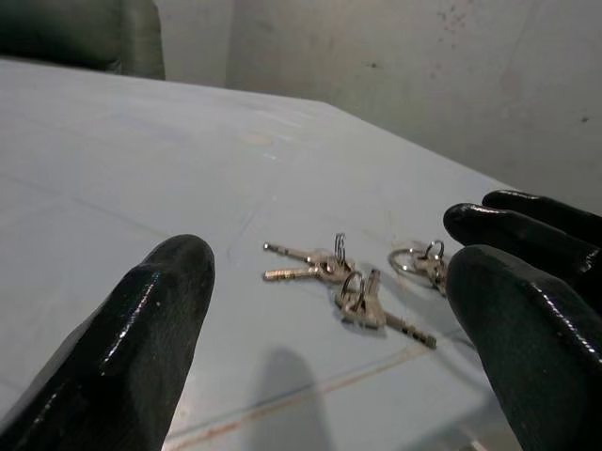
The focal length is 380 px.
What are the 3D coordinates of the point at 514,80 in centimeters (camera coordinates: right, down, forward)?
(46.4, -32.1, 86.1)

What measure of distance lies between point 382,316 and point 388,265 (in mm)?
65

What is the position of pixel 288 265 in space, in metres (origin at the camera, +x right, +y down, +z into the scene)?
(-0.012, 0.027, 0.238)

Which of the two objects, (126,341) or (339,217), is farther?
(339,217)

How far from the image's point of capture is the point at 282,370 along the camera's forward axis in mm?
161

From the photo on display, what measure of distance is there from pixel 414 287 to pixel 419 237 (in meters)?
0.083

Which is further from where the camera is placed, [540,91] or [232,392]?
[540,91]

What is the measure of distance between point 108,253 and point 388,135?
2.111 ft

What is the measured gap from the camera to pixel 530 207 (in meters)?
0.232

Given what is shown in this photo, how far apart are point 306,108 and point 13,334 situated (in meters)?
0.746

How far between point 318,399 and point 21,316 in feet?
0.407

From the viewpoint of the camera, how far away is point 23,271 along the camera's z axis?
6.98 inches

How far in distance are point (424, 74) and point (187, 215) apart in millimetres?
921

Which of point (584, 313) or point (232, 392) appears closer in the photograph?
point (584, 313)

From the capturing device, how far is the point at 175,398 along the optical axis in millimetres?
77

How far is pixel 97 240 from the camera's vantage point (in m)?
0.217

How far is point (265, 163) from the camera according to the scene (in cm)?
42.3

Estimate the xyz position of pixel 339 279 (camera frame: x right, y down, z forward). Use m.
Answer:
(0.019, 0.035, 0.232)

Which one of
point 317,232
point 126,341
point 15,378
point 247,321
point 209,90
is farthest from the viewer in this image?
point 209,90

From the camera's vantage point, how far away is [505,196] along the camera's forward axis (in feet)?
0.790

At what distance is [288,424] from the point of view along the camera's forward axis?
0.139 metres

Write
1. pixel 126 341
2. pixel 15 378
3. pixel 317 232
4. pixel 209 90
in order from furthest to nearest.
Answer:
pixel 209 90
pixel 317 232
pixel 15 378
pixel 126 341

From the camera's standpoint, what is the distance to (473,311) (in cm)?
8.9
